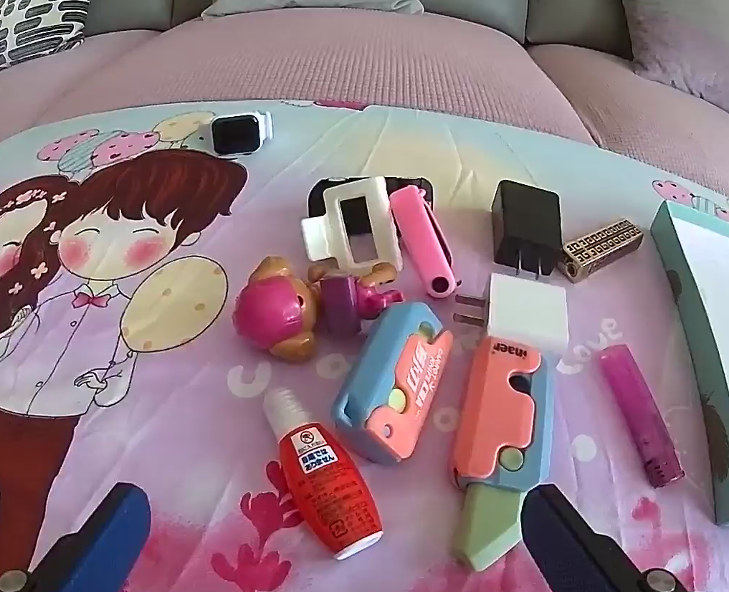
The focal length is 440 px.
### Estimate the camera's range to the spot at pixel (234, 289). Round it. Spell it out.
twenty-three centimetres

### Looking at this photo, what's the depth of the spot at pixel (350, 107)? Round it. Spell it out.
thirty-nine centimetres

### How far is the spot at pixel (701, 344) beyond the spot at pixel (376, 522) as seen from the camera? Round it. Spell it out.
six centimetres

### I want to know how far the spot at pixel (692, 300) is from the spot at pixel (701, 344). Round it. Spell it out.
three centimetres

### So how far away from us is the spot at pixel (681, 432) in this picture? Round it. Spell it out.
nineteen centimetres

### Estimate the camera's range to the spot at pixel (692, 300). Round it. Spell it out.
twenty-two centimetres

